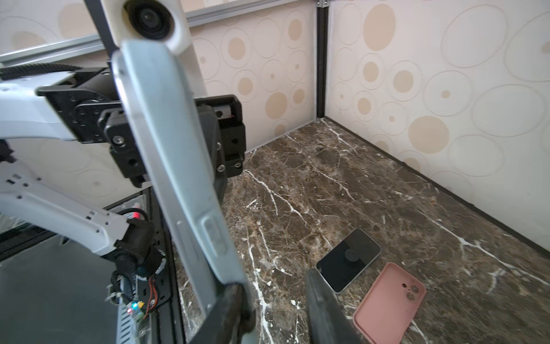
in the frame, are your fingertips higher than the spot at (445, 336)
yes
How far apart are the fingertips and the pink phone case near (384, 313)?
about 397 mm
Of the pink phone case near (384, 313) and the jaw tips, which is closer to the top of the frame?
the jaw tips
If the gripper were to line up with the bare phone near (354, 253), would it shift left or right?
right
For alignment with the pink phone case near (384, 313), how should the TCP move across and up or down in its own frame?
211 mm to the right, then 303 mm down
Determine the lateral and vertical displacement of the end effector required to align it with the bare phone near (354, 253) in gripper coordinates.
184 mm to the right, then 268 mm down
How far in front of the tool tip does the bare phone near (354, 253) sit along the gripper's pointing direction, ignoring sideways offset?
about 248 mm
